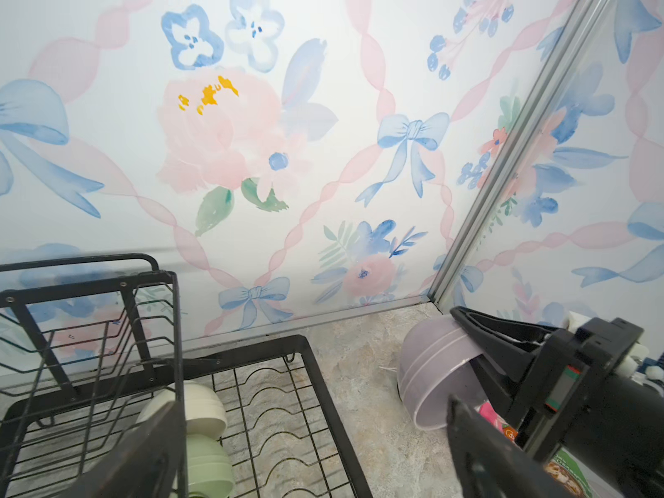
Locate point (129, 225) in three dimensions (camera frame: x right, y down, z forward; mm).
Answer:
(-294, -31, 388)

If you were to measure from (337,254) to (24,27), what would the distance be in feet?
1.630

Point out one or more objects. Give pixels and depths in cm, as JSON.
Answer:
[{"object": "cream bowl", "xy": [202, 408], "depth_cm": 33.8}, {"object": "base tray", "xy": [310, 362], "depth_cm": 48.9}, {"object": "pale green bowl", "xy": [212, 469], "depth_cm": 29.9}, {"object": "lavender bowl", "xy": [430, 375], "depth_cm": 23.1}]

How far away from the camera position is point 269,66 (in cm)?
35.6

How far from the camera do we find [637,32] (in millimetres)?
444

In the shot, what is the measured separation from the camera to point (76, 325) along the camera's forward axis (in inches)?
17.00

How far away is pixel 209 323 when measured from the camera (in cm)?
54.6

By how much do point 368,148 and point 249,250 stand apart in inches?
10.50

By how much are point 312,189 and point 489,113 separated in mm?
363

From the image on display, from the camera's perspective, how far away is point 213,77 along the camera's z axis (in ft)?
1.111

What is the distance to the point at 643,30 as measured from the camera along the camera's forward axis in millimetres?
439

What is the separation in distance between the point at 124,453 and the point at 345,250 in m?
0.533

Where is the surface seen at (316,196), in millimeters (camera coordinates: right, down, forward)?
(-29, -87, 490)

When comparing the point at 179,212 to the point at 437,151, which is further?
the point at 437,151

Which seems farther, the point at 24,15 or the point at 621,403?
the point at 24,15

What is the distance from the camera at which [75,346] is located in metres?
0.449

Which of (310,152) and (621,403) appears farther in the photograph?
(310,152)

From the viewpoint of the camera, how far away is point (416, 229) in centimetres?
64.5
